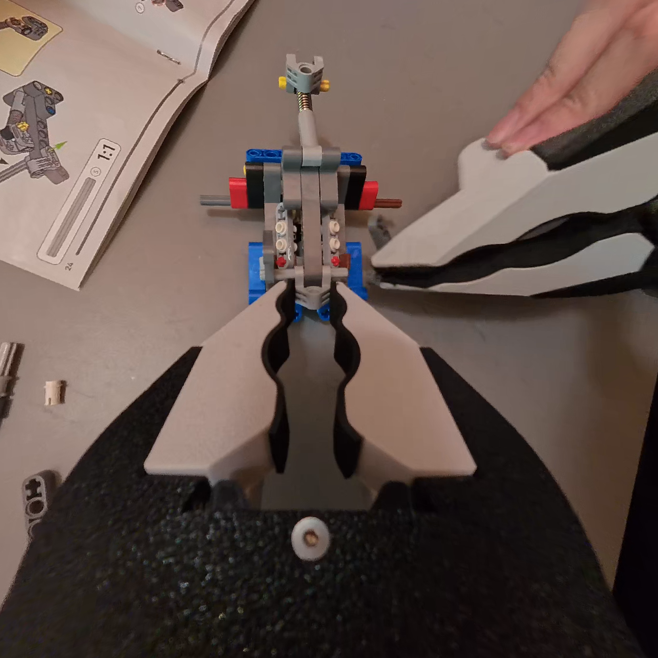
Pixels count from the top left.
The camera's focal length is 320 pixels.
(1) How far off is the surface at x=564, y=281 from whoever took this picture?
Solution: 139mm
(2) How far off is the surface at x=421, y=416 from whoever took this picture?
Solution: 77mm
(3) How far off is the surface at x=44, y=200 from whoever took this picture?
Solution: 136mm
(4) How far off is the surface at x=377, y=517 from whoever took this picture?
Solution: 54mm
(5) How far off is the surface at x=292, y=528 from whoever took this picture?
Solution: 52mm
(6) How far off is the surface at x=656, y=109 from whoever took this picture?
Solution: 87mm
